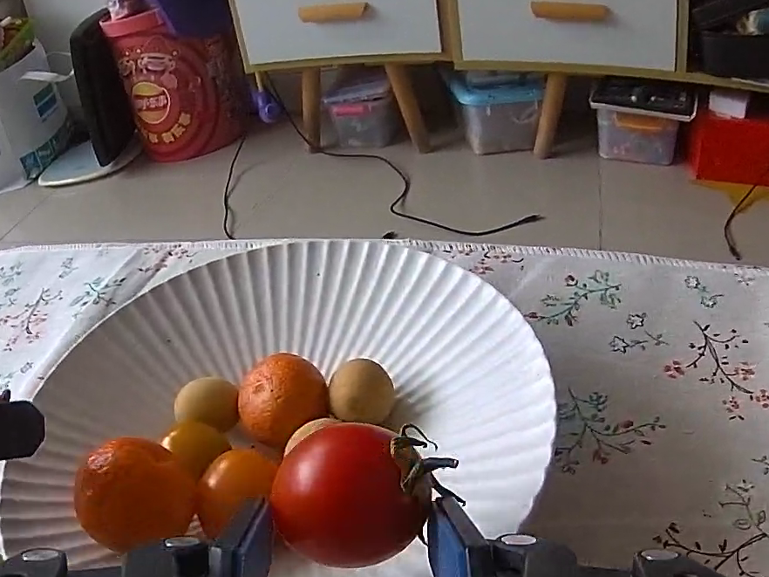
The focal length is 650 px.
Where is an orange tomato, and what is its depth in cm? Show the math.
Pixel: (240, 477)
Opposite edges: (198, 512), (267, 457)
Apparent size = sqrt((267 - 198)^2 + (512 - 457)^2) = 88 px
Actual size: about 3.1 cm
Distance = focal length * actual size / apparent size = 650 * 3.1 / 88 = 22.9 cm
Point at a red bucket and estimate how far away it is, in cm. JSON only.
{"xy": [187, 94], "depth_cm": 124.1}
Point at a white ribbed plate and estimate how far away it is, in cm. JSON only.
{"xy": [463, 358], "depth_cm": 24.8}
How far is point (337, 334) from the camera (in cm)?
28.3
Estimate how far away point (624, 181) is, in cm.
101.8
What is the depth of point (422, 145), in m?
1.165
